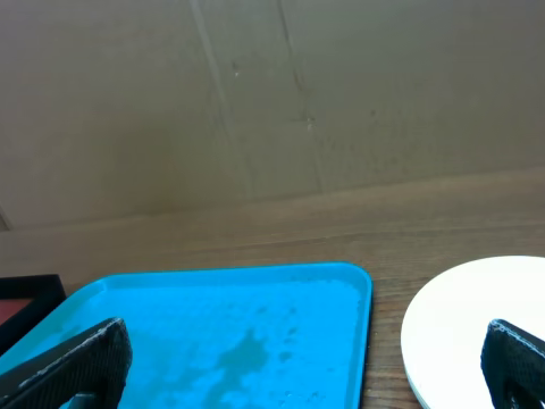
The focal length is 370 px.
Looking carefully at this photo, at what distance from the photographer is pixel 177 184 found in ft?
2.49

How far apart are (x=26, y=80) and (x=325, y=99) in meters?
0.60

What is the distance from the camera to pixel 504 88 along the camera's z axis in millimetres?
491

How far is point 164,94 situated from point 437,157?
0.49 m

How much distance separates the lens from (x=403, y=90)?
1.770ft

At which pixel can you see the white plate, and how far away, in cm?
(512, 307), 29.6 cm

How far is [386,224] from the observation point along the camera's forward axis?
0.49 meters

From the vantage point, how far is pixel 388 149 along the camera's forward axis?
1.923 ft

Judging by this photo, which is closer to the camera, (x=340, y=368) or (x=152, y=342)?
(x=340, y=368)

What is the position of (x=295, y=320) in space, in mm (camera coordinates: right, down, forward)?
(24, 117, 370)

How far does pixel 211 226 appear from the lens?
2.150ft

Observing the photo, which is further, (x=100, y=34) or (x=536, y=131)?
(x=100, y=34)

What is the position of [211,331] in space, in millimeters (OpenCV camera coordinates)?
(-63, 133, 395)

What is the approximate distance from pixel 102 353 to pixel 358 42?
1.796ft

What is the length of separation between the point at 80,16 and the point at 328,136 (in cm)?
48.2

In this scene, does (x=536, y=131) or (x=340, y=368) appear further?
(x=536, y=131)

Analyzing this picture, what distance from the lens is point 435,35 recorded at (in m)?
0.49

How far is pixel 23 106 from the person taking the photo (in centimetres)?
80.0
